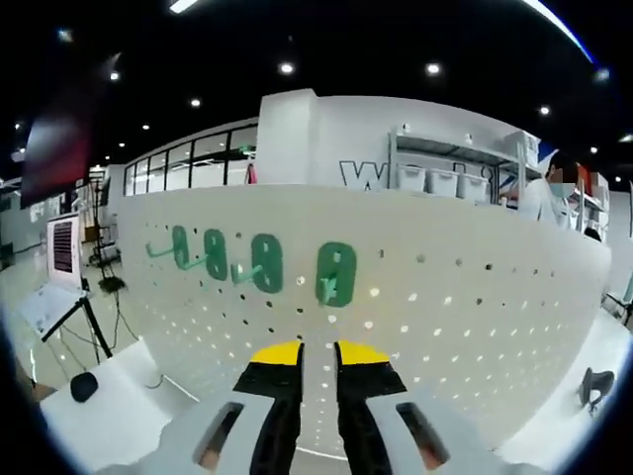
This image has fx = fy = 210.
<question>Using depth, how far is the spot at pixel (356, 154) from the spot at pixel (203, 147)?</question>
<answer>Estimated: 3.14 m.</answer>
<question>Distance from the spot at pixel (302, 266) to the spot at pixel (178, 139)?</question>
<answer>I get 5.25 m.</answer>
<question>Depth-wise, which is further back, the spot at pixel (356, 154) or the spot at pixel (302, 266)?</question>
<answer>The spot at pixel (356, 154) is more distant.</answer>
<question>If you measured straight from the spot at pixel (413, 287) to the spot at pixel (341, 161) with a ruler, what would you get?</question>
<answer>They're about 2.53 m apart.</answer>
